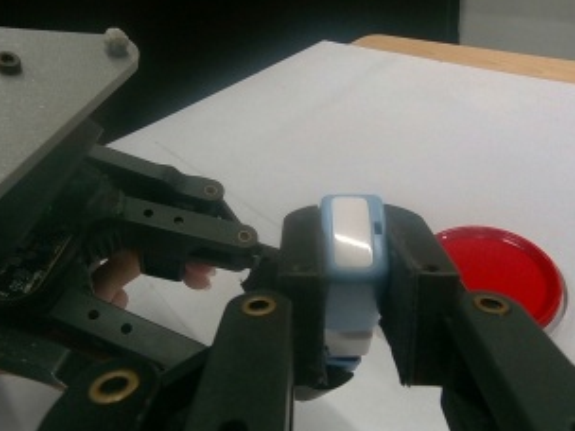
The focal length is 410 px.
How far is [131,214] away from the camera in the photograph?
0.137 meters

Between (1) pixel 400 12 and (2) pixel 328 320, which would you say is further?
(1) pixel 400 12

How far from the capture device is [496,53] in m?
0.487

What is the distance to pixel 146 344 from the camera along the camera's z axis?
0.388 ft

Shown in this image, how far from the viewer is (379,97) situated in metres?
0.422

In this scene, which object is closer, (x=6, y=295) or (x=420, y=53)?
(x=6, y=295)

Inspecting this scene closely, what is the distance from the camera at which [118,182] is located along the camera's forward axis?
145 mm

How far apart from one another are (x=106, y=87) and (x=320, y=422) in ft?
0.538

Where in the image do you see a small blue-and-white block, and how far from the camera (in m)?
(350,265), 0.087 m

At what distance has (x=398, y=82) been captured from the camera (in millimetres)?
438

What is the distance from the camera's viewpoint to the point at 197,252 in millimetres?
147

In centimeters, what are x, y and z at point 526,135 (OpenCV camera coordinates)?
(19.3, -6.5, 31.8)

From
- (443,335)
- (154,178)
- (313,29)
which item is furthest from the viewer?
(313,29)

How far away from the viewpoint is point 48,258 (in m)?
0.118

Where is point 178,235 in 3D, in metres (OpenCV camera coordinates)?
(-0.036, 0.007, 0.141)

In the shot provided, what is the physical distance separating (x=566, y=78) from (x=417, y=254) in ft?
1.473

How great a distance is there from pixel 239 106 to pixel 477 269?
337mm

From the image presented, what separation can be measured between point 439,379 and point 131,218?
10.4 centimetres
